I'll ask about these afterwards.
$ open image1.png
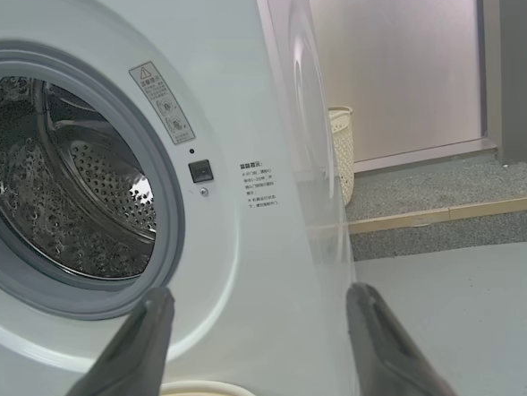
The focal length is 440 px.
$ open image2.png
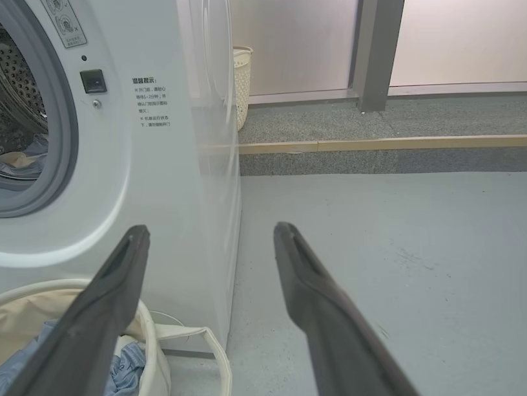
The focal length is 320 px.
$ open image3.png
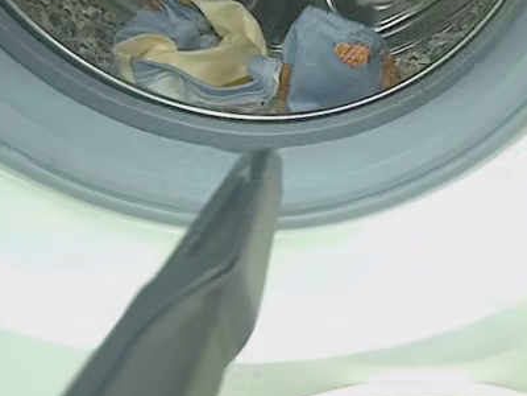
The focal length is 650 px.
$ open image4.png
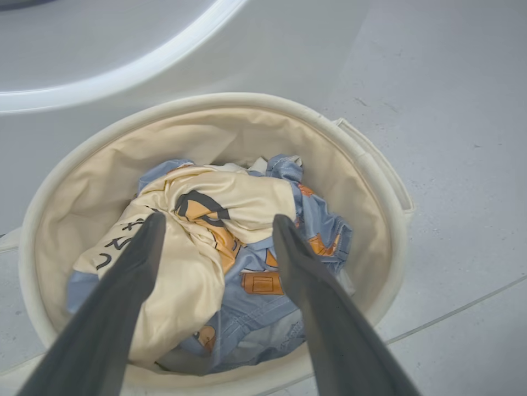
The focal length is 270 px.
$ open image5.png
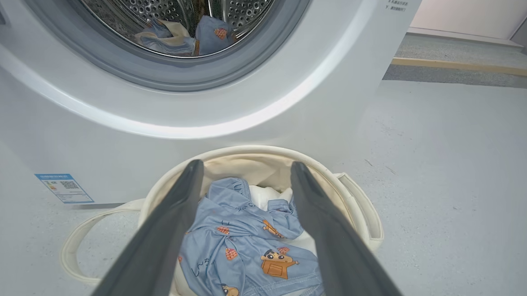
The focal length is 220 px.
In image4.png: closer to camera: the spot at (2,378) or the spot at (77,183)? The spot at (2,378), by the look of it.
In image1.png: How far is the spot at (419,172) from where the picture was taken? It's about 134.9 cm away.
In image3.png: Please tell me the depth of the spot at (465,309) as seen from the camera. Maybe 36.0 cm.
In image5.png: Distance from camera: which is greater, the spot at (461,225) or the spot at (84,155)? Farther: the spot at (461,225)
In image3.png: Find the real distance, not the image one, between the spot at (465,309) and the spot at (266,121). About 15.5 cm, straight-line.
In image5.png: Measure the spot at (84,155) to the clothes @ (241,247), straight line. 30.6 cm
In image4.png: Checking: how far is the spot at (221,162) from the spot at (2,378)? I'd say 29.4 cm.
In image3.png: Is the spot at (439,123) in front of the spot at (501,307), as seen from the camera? yep
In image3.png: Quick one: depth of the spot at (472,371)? About 39.0 cm.
